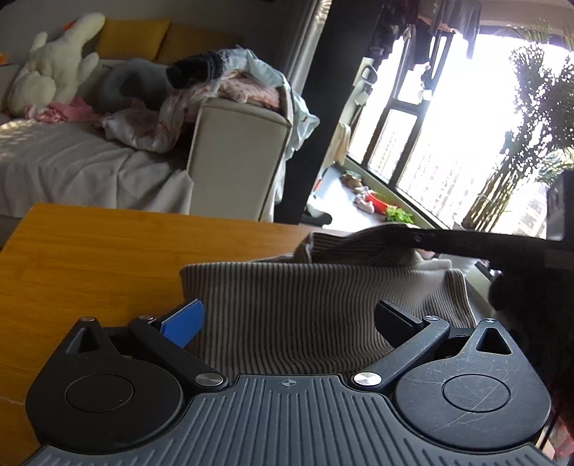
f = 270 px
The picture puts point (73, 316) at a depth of 15.9 cm.
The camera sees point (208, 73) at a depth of 54.8 cm.
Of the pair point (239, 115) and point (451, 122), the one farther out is point (451, 122).
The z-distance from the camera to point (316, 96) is 108.2 cm.
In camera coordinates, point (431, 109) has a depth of 232.5 cm.
